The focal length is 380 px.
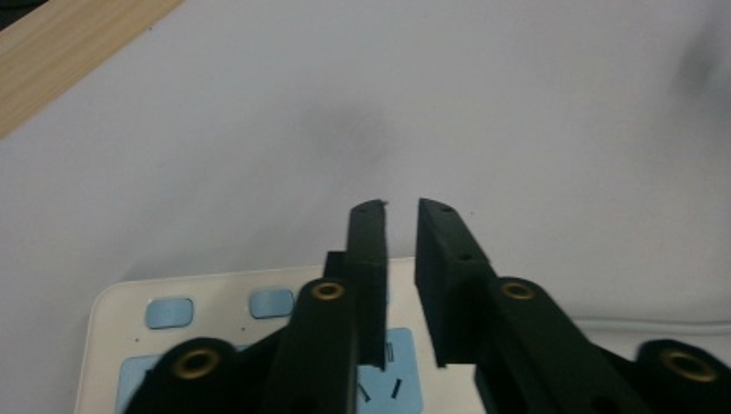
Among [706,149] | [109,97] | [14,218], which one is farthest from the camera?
[706,149]

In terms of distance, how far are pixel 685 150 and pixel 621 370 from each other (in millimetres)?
269

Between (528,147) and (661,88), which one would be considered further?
(661,88)

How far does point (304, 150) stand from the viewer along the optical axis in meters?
0.23

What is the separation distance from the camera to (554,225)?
223 millimetres

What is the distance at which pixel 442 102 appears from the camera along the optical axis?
0.818ft

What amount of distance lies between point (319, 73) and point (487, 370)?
0.22m

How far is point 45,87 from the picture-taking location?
22.7cm

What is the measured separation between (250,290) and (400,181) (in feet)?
0.35

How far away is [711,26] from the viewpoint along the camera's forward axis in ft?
0.99

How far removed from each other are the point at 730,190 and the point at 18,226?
1.391 feet

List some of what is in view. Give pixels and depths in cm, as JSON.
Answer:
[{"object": "strip", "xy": [216, 288], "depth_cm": 16.2}]

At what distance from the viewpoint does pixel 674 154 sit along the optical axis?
0.25 metres

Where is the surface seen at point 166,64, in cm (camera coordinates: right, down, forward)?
(-12.9, -9.2, 24.0)

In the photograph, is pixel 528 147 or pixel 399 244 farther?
pixel 528 147

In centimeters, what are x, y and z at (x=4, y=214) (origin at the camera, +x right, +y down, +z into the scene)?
(-19.0, 0.4, 19.5)

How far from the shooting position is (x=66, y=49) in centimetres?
23.8

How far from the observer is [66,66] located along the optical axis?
9.20 inches
